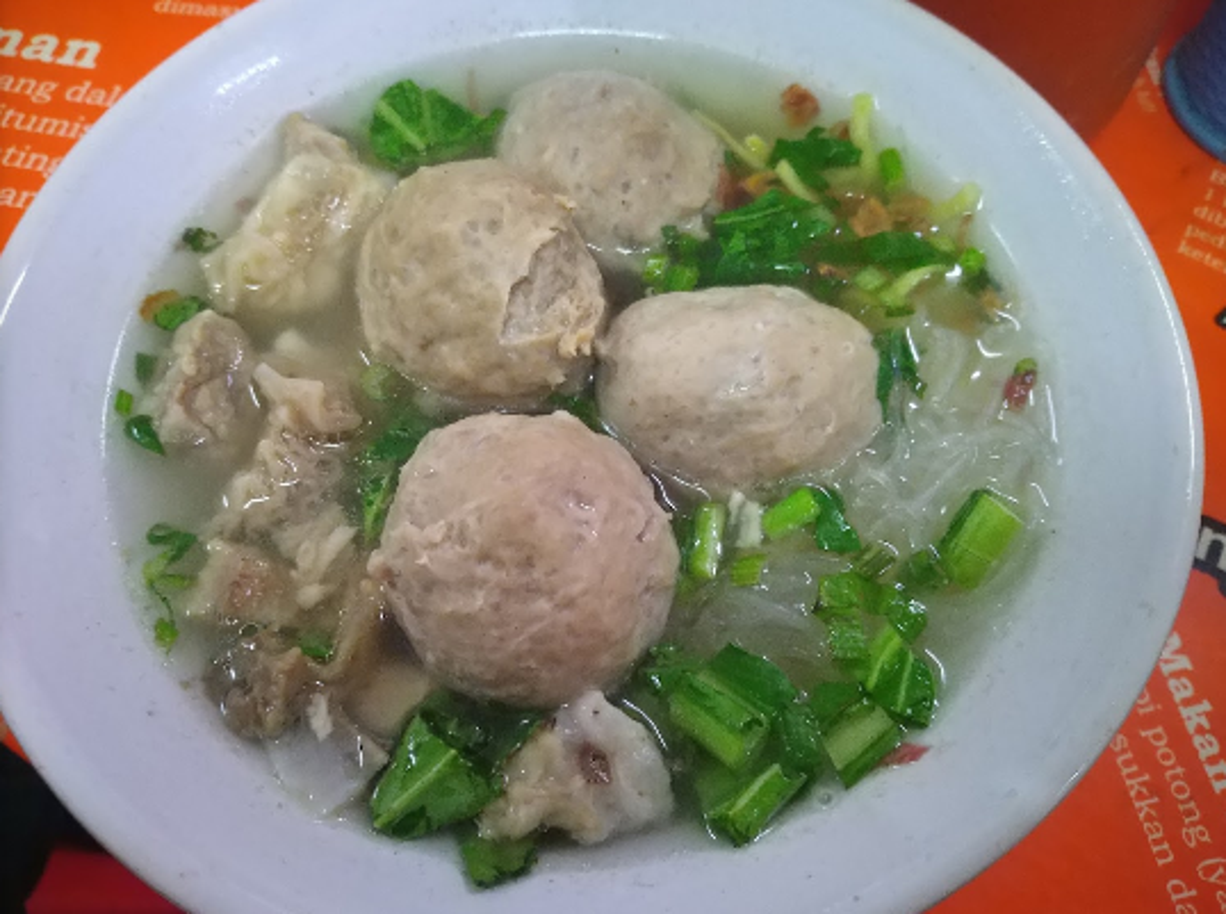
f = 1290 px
Grasp planning: width of the beef meatball at column 527, row 559?
43 millimeters or so.

In this picture, how far from the camera is the beef meatball at column 527, row 559?
Its depth is about 187 millimeters.

